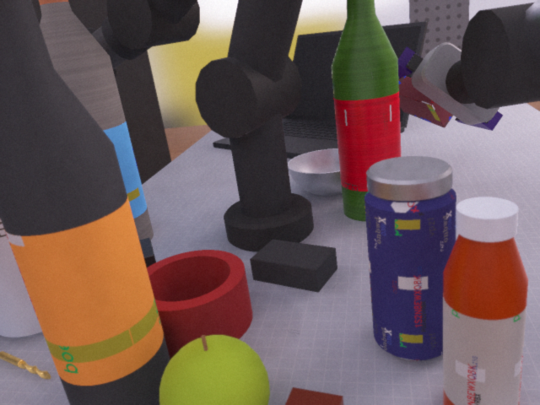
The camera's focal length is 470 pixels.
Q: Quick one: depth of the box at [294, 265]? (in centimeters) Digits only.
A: 45.1
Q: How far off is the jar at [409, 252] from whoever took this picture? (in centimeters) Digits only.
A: 30.8
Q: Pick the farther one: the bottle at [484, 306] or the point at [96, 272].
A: point at [96, 272]
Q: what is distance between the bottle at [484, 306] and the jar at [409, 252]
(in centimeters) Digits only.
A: 6.7
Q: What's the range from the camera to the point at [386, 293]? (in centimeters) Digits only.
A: 33.0
